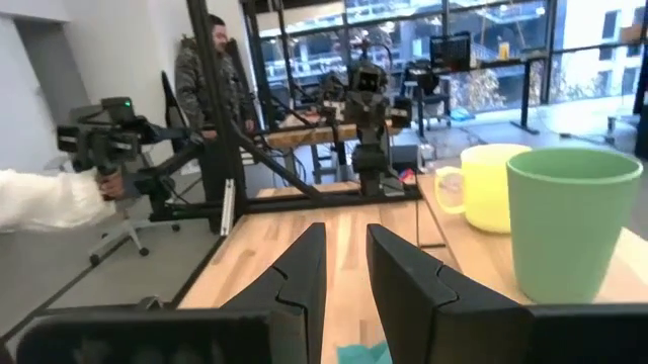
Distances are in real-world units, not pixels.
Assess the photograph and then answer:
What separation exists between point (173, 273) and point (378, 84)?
2.022 metres

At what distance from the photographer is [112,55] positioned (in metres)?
3.481

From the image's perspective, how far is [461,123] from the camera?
4.718m

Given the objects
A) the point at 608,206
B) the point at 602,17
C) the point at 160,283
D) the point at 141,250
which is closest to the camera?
the point at 608,206

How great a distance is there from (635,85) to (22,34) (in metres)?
6.722

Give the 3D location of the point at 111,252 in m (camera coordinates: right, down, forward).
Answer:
(-1.638, 0.563, 2.550)

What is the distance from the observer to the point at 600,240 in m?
0.239

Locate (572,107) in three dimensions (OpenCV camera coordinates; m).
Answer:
(3.394, -0.983, 4.415)

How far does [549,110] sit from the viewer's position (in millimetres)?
4493

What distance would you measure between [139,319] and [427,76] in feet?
14.685

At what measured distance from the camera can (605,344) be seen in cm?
3.6

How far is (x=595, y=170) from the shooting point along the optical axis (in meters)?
0.270

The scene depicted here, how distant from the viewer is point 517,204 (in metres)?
0.264

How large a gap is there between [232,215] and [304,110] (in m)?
1.621

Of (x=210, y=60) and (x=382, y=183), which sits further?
(x=382, y=183)

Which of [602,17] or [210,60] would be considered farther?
[602,17]

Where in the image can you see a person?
(197, 70)

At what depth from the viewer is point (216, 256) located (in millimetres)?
723
